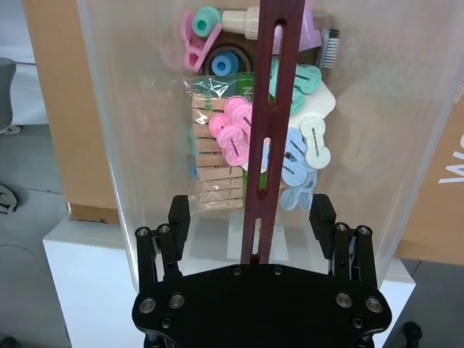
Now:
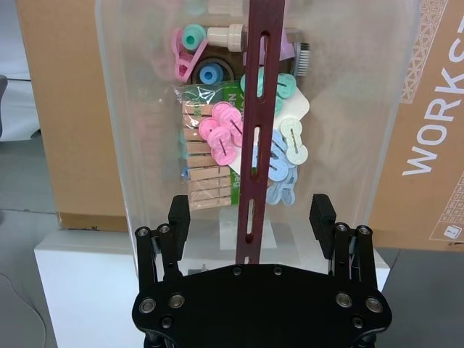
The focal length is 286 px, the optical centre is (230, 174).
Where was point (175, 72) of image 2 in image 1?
[184, 61]
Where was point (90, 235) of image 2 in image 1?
[98, 229]
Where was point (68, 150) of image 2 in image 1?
[74, 141]
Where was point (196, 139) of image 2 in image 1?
[206, 136]
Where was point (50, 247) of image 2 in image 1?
[58, 238]
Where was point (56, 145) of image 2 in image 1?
[63, 136]
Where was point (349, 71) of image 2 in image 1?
[385, 63]
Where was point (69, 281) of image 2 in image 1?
[76, 273]
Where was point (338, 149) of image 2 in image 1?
[366, 152]
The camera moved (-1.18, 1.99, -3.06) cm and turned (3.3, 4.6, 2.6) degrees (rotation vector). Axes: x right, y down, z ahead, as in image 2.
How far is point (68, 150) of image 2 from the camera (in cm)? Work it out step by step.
Same point in image 1: (74, 141)
Lens distortion: small
Corrected for the turn = (74, 141) rotated by (-3.3, -4.6, -2.6) degrees = (43, 164)
Disparity in x = 43 - 68 = -25 px
Pixels from centre = 43 - 230 = -187 px
Depth = (focal length * move right - pixels from centre * move ahead) / disparity = (286 * (-1.18) - (-187) * (-3.06)) / (-25) = (-337.48 - 572.22) / (-25) = -909.7 / (-25) = 36.4 cm
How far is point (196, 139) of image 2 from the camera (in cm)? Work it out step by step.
Same point in image 1: (206, 136)
Lens distortion: small
Corrected for the turn = (206, 136) rotated by (-3.3, -4.6, -2.6) degrees = (182, 154)
Disparity in y = 154 - 139 = 15 px
Pixels from centre = 154 - 174 = -20 px
Depth = (focal length * move down - pixels from centre * move ahead) / disparity = (286 * 1.99 - (-20) * (-3.06)) / 15 = (569.14 - 61.2) / 15 = 507.94 / 15 = 33.9 cm
